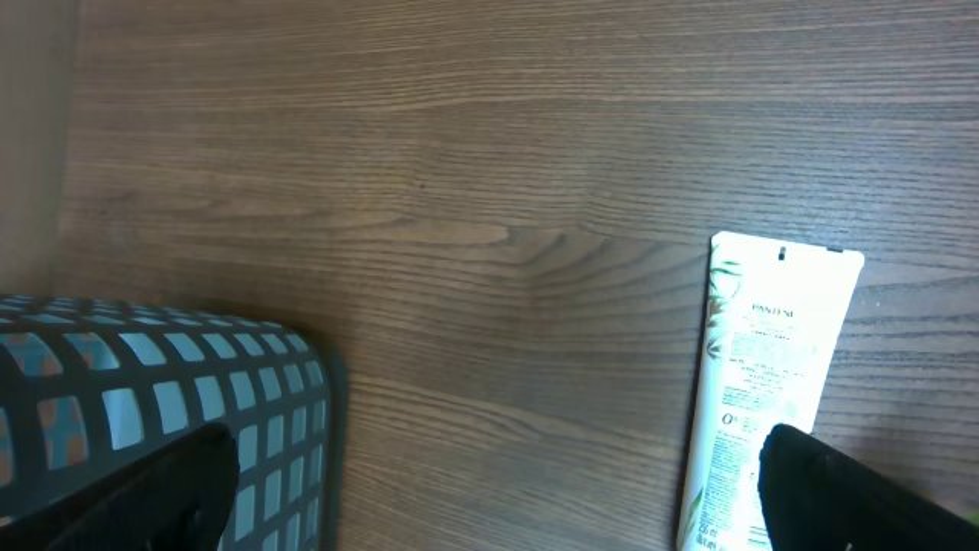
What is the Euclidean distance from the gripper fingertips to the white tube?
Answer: 9.9 inches
